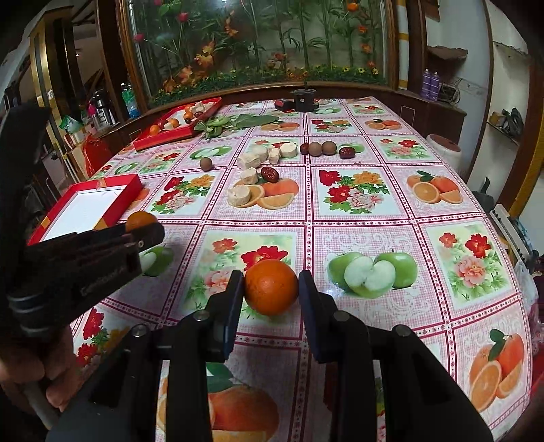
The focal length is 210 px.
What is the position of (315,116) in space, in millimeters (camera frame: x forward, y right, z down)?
(475, 117, -274)

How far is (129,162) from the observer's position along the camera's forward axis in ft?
1.436

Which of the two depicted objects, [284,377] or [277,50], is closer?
[284,377]

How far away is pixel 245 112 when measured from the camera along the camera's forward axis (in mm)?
556

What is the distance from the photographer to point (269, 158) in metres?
0.305

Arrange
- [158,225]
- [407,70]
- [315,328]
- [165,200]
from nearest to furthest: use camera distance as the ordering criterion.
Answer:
[315,328] < [158,225] < [165,200] < [407,70]

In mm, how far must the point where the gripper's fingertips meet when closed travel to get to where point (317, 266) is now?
66

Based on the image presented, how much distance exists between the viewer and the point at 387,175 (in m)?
0.259

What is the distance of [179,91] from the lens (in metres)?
1.152

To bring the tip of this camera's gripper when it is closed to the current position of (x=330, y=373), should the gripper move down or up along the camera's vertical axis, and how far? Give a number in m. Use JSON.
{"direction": "down", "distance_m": 0.066}

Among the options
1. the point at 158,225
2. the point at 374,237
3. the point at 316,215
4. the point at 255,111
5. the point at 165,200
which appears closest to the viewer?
the point at 158,225

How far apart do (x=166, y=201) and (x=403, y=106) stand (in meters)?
1.463

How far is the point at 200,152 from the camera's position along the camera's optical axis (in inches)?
15.05

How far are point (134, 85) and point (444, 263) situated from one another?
179.1cm

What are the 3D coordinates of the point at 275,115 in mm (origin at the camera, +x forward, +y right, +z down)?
(509, 15, -294)

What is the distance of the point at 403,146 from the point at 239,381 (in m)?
0.416

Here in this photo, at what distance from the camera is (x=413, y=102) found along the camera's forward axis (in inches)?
37.23

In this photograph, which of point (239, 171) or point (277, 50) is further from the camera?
point (277, 50)

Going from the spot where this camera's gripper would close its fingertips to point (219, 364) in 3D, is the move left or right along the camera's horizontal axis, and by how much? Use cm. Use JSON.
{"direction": "left", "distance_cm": 3.8}

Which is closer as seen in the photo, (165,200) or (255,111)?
(165,200)

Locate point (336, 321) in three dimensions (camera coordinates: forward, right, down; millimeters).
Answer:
(70, 25, 36)

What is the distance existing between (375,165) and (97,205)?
0.495 meters

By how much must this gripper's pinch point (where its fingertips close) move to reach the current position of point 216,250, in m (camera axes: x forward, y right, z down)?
(0.076, -0.054, -0.010)

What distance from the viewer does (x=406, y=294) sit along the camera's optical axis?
14.2cm

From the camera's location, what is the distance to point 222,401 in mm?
105

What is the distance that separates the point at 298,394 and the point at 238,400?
41 mm

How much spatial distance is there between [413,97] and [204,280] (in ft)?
4.941
